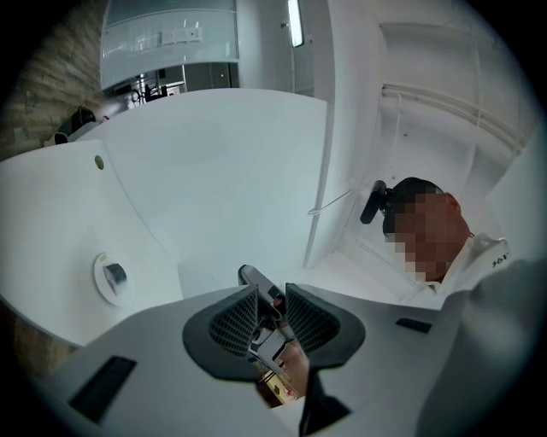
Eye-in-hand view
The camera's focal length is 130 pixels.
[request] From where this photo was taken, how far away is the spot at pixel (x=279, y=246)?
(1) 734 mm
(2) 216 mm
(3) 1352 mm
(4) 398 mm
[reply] 3
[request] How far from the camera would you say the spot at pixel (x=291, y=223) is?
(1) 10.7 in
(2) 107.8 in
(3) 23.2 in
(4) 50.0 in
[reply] 4
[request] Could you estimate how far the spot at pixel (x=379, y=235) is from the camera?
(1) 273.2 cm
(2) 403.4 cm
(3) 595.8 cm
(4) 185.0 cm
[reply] 4
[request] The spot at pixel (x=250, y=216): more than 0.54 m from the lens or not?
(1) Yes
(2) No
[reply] 1
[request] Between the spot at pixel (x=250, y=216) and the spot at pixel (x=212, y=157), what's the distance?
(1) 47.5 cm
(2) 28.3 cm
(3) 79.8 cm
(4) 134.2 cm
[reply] 1
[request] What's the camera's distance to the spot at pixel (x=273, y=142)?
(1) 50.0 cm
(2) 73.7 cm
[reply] 2
